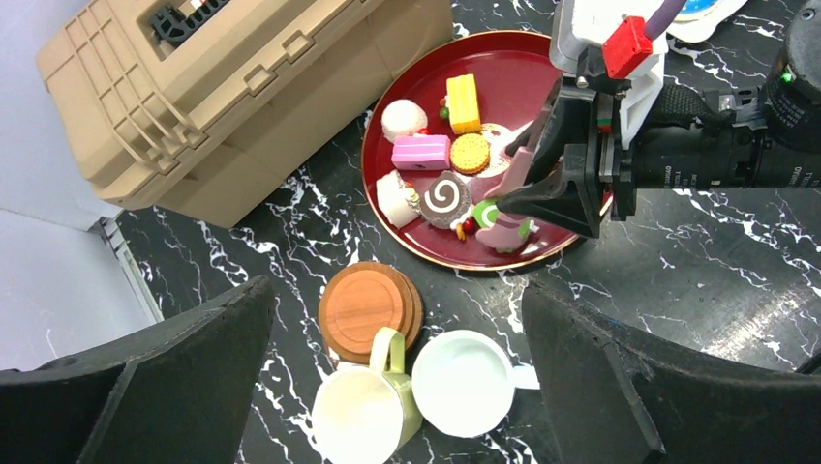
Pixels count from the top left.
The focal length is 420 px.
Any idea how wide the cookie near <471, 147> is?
45 millimeters.

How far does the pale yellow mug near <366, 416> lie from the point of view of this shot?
354 millimeters.

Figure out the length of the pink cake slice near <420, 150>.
68 millimeters.

